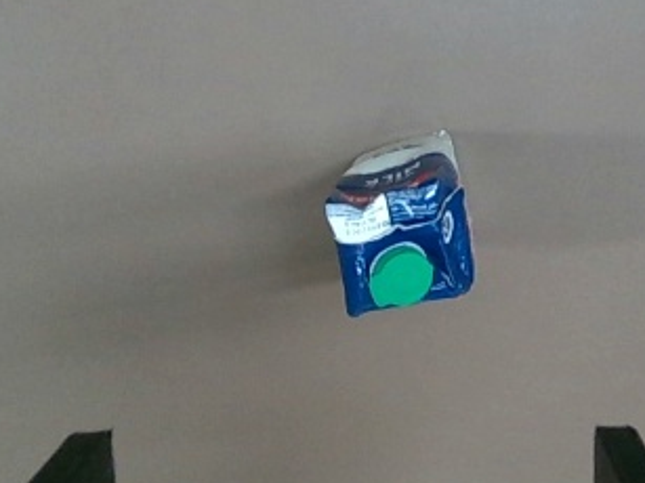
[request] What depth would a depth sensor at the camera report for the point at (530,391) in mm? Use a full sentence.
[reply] The distance from the camera to the point at (530,391) is 652 mm.
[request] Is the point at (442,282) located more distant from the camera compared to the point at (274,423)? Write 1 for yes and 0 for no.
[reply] 0
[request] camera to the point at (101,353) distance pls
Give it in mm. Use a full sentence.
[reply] The camera is separated from the point at (101,353) by 684 mm.
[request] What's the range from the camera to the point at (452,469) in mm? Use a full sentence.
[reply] The camera's distance to the point at (452,469) comes out to 676 mm.
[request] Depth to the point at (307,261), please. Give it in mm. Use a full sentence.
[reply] The point at (307,261) has a depth from the camera of 645 mm.
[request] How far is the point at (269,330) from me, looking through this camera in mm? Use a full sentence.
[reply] The camera is separated from the point at (269,330) by 663 mm.
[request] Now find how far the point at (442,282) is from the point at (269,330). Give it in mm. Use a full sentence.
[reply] The distance of the point at (269,330) from the point at (442,282) is about 250 mm.
